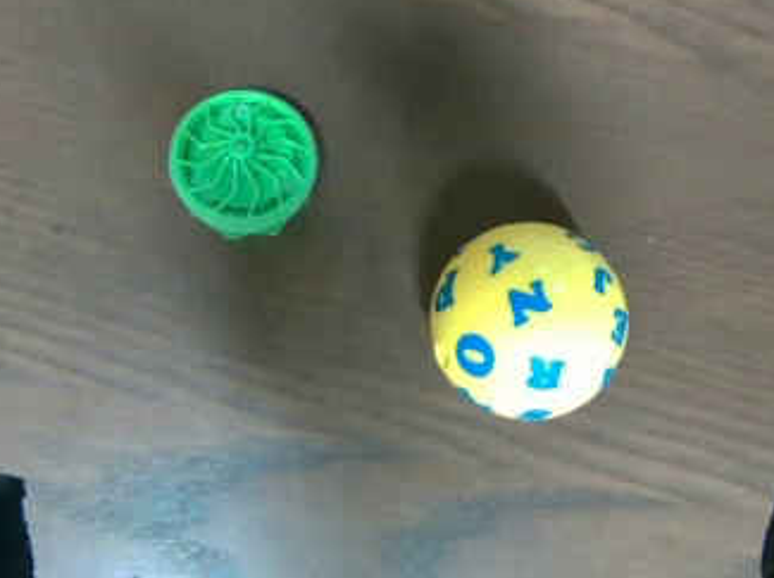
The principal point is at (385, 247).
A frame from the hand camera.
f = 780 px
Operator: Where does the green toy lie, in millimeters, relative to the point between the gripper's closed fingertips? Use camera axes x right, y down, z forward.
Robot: (-51, -69, 177)
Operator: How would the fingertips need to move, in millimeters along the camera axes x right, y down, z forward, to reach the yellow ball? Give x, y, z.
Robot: (43, -15, 139)
